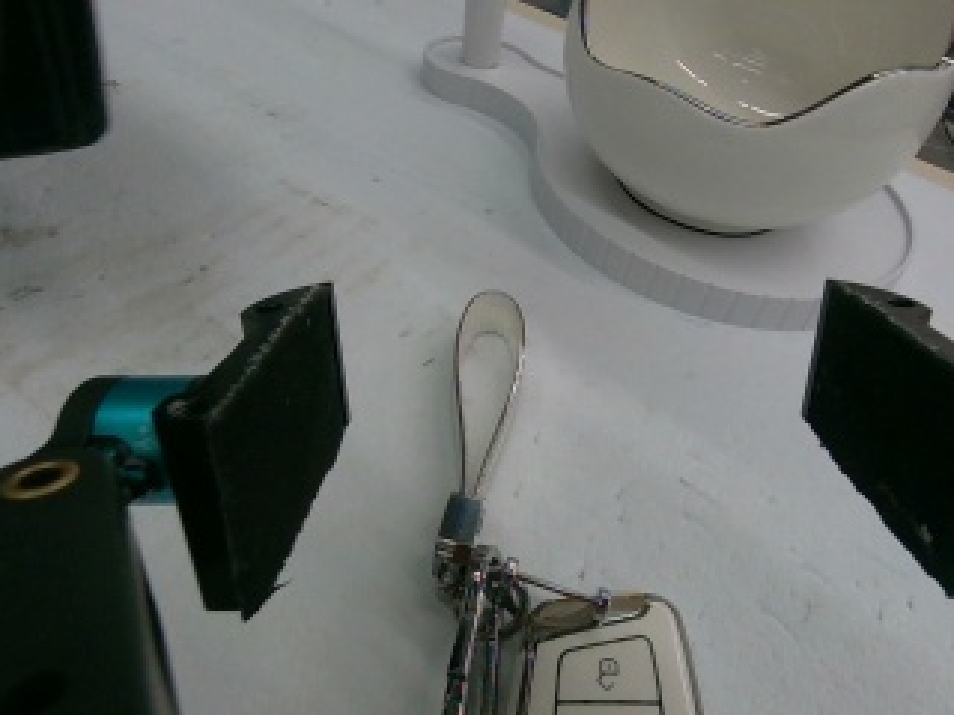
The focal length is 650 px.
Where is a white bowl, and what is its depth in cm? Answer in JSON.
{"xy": [758, 105], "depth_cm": 27.0}
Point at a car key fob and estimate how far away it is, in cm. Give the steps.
Pixel: (606, 662)
Edge pixels: (526, 653), (690, 653)
Span in the image = 690 - 526 = 164 px
Actual span: about 3.3 cm
Distance = focal length * actual span / span in the image = 650 * 3.3 / 164 = 13.1 cm
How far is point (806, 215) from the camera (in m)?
0.222
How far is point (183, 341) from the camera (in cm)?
19.1
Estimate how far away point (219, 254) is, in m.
0.220
